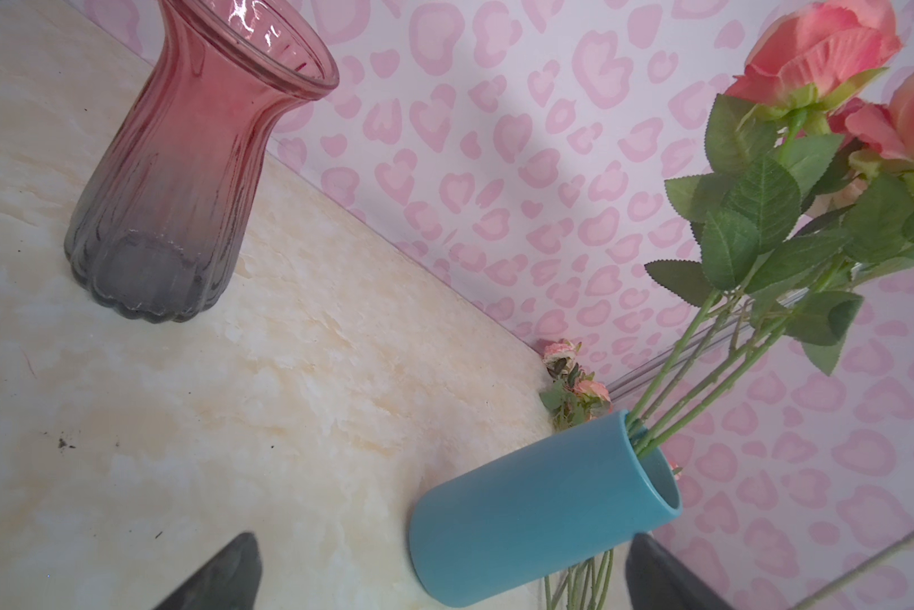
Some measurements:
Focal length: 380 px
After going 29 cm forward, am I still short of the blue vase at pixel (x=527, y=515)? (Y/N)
N

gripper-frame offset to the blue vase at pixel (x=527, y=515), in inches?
2.6 in to the right, 5.7 in down and 5.2 in forward

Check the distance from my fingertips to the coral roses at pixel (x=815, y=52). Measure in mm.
about 341 mm

